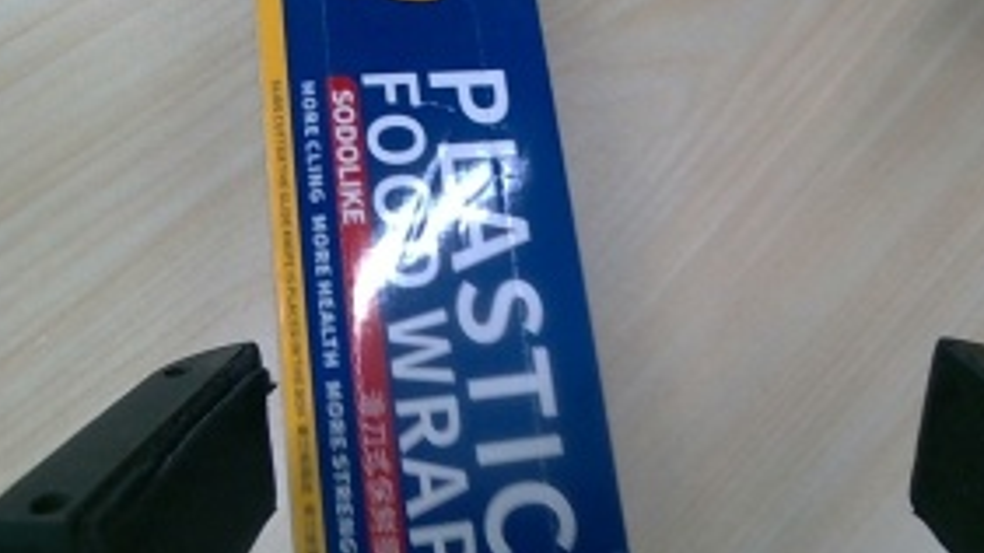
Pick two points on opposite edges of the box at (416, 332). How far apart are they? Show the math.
True size ≈ 5.0 cm
Endpoints: (284, 347), (587, 314)
Apparent size = √((587 − 284)² + (347 − 314)²) = 305 px
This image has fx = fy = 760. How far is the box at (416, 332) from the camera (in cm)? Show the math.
Distance = focal length × true size ÷ apparent size = 760 × 5.0 ÷ 305 = 12.5 cm
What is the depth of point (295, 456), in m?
0.118
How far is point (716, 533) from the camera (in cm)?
17.4
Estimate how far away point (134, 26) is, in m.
0.189
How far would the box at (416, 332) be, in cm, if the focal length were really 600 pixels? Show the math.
Distance = focal length × true size ÷ apparent size = 600 × 5.0 ÷ 305 = 9.8 cm
